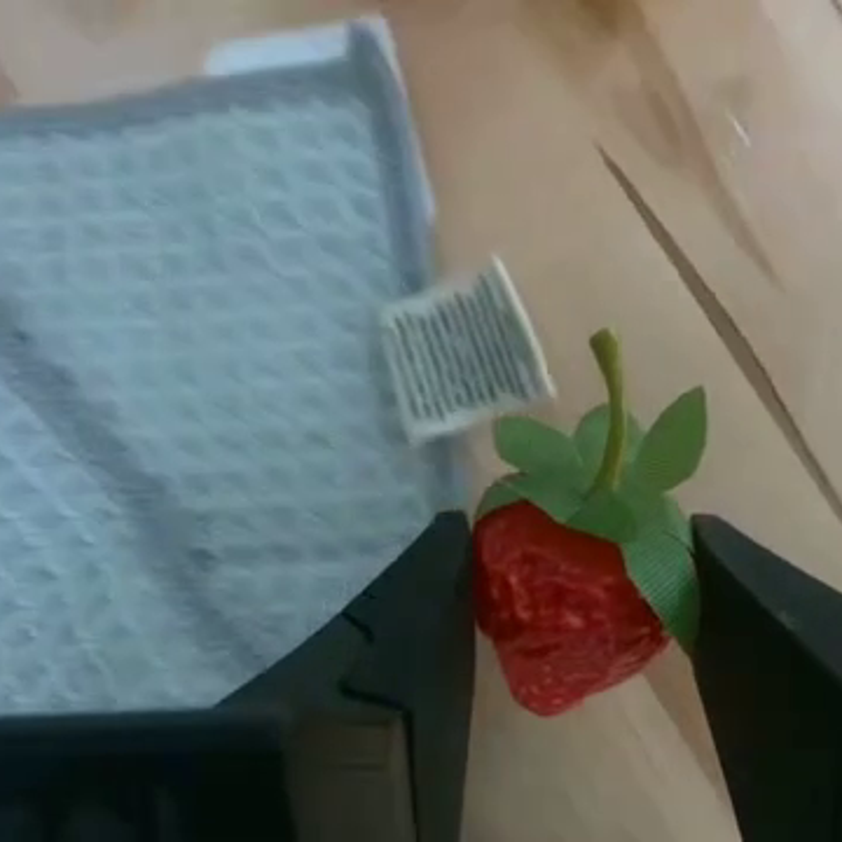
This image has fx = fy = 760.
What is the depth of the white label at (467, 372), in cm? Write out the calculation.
True span ≈ 2.5 cm
Endpoints: (436, 283), (484, 422)
Span in pixels = √((484 - 436)² + (422 - 283)²) = 147 px
Depth = focal length × true span / span in pixels = 760 × 2.5 / 147 = 12.9 cm
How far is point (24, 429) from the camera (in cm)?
12.9
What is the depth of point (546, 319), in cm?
13.6
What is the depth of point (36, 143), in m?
0.140
